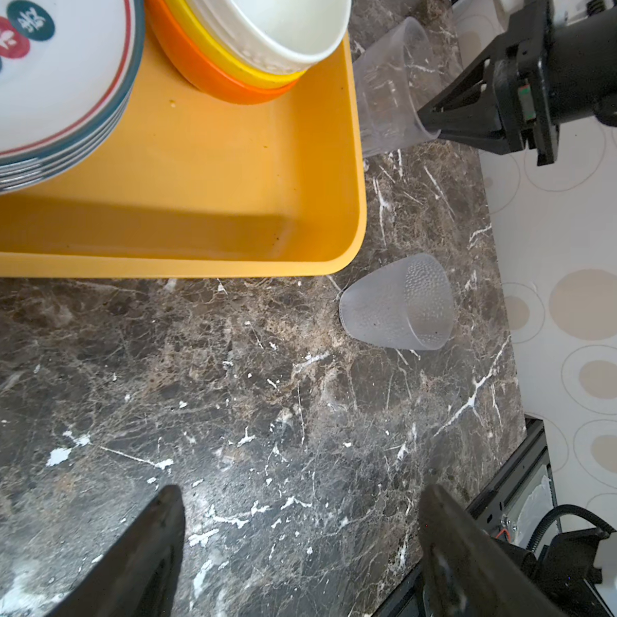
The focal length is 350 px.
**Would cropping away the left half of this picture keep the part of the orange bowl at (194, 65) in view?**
No.

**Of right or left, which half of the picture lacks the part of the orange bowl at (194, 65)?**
Right.

